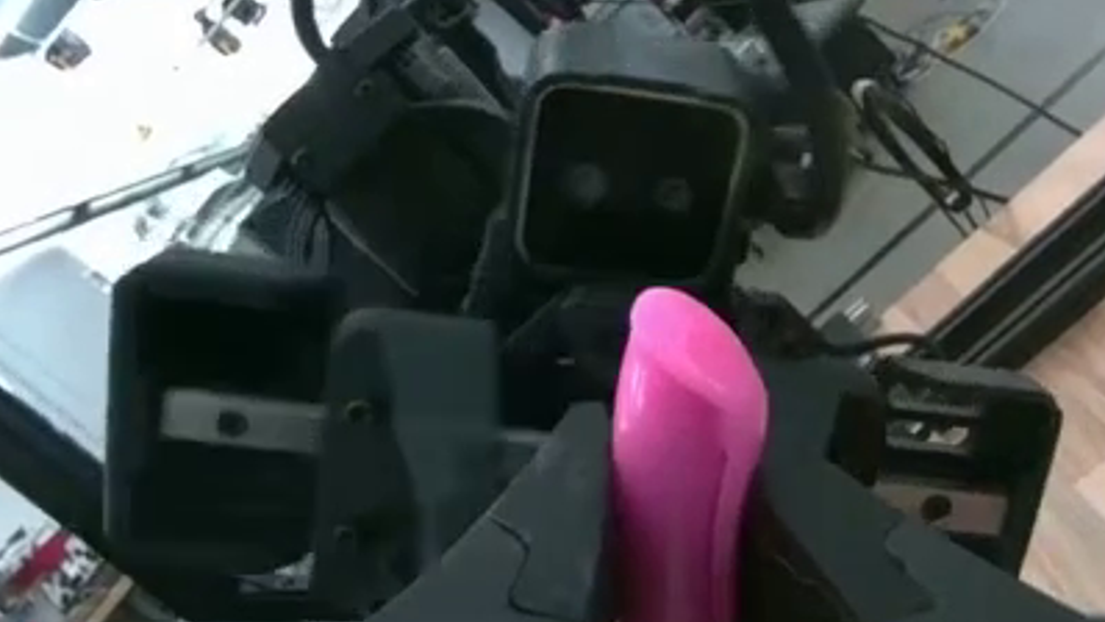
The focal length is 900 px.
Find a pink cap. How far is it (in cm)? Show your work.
Pixel: (689, 423)
Edge pixels: (614, 472), (747, 485)
Apparent span = √((747 - 614)² + (485 - 472)²) = 134 px
Actual span ≈ 1.2 cm
Depth = focal length × actual span / apparent span = 900 × 1.2 / 134 = 8.1 cm
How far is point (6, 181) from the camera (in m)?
3.72
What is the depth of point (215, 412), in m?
0.18
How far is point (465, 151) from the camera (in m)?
0.25
